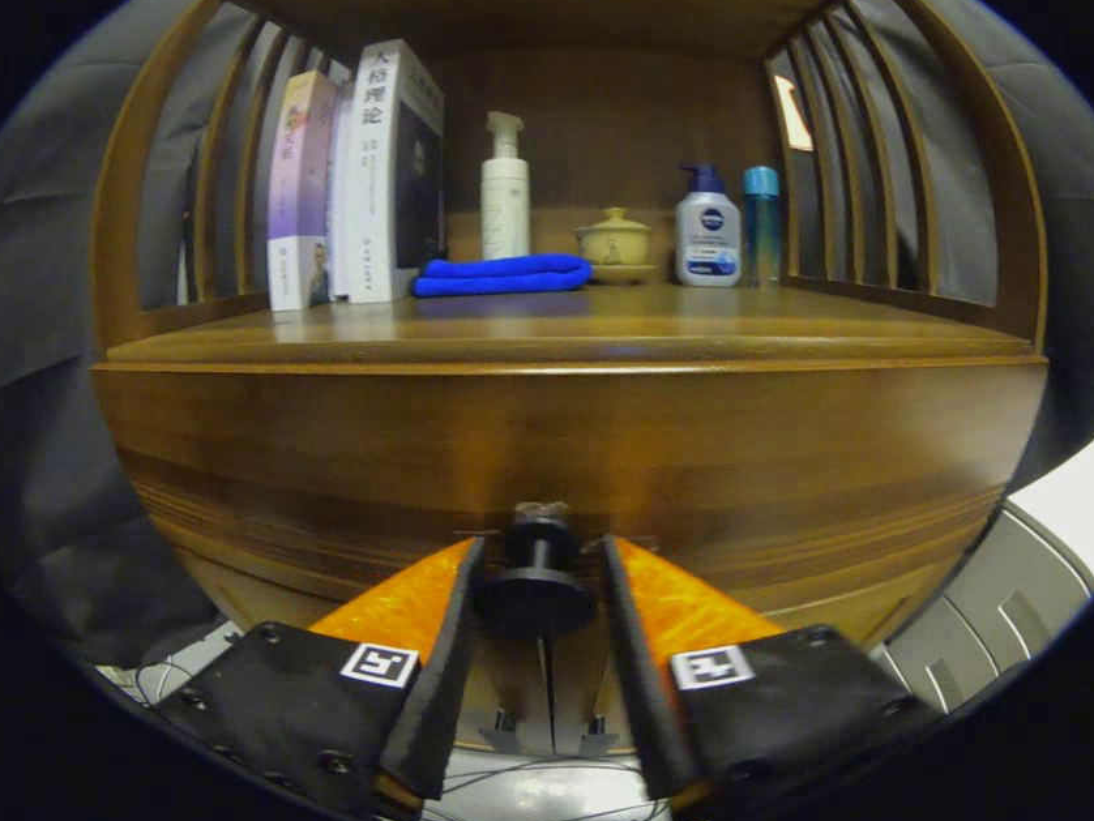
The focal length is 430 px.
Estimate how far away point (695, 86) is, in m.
0.38
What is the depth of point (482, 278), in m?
0.30
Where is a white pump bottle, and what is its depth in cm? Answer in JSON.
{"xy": [503, 196], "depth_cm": 33.9}
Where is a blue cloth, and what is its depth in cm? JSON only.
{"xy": [550, 270], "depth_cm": 31.2}
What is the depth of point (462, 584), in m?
0.10
